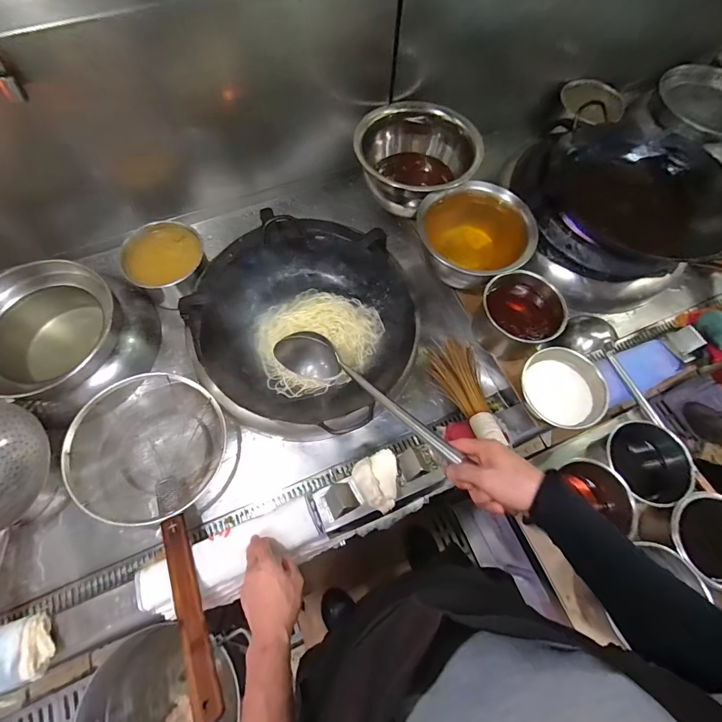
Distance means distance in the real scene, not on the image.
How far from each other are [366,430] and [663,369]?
0.70 m

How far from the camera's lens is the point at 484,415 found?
753mm

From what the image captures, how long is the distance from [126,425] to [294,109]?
0.97m

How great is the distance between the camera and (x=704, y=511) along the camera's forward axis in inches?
27.34

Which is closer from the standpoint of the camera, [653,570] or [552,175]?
[653,570]

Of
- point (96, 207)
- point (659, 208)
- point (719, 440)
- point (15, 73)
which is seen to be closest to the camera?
point (15, 73)

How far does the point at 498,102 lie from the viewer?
3.949 feet

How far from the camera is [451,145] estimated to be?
956 mm

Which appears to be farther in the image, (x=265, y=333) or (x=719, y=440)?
(x=719, y=440)

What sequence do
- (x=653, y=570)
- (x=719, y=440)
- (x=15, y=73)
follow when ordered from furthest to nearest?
1. (x=719, y=440)
2. (x=15, y=73)
3. (x=653, y=570)

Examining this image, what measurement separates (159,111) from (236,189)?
280 millimetres

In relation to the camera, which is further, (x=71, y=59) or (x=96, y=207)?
(x=96, y=207)

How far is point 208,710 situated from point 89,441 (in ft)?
1.78

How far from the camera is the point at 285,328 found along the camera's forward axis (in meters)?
0.84

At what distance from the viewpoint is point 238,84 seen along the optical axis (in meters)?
1.05

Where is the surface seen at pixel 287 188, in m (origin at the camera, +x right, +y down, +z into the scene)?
(-0.246, -0.578, 1.248)

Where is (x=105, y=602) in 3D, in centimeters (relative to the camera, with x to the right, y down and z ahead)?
(-45.7, 43.2, 68.0)

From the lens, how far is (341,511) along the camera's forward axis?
0.69 m

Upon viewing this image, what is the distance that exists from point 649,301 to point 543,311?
370 millimetres

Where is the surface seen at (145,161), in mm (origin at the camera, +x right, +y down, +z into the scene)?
(-652, -604, 1127)

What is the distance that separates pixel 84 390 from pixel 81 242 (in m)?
0.60

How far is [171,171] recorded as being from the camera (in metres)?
1.16

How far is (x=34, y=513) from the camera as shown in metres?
0.77
